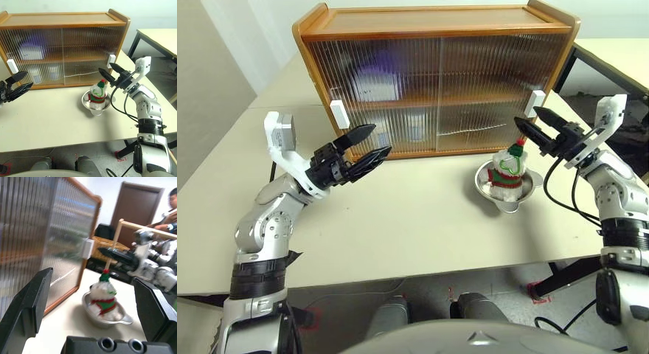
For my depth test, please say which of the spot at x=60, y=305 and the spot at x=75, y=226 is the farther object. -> The spot at x=60, y=305
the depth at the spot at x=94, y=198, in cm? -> 39.8 centimeters
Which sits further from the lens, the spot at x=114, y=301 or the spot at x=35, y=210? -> The spot at x=114, y=301
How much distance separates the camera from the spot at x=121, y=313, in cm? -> 40.8 centimeters
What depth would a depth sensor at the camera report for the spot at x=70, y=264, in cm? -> 40.6 centimeters
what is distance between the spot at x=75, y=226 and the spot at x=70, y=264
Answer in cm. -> 11.0 centimeters
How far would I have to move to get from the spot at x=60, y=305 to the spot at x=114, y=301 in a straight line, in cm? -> 15.8 centimeters
